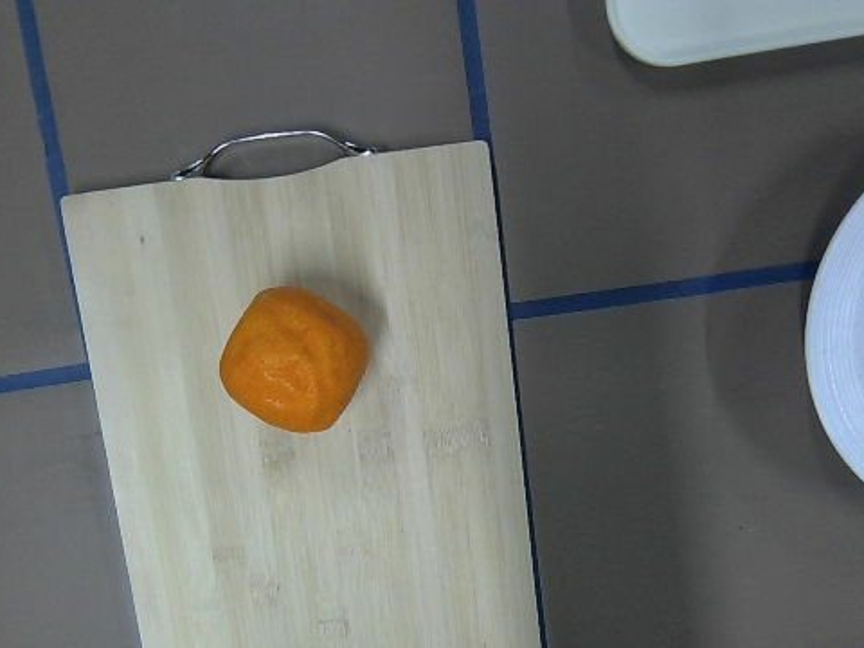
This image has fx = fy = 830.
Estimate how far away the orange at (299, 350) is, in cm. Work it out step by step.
Actual size ≈ 6.8 cm
Opposite edges: (261, 417), (328, 300)
Size in the image = √((328 - 261)² + (417 - 300)²) = 135 px
Distance from the camera = focal length × actual size / size in the image = 830 × 6.8 / 135 = 41.8 cm
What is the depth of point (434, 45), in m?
0.456
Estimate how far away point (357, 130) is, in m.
0.465
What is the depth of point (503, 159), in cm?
46.4
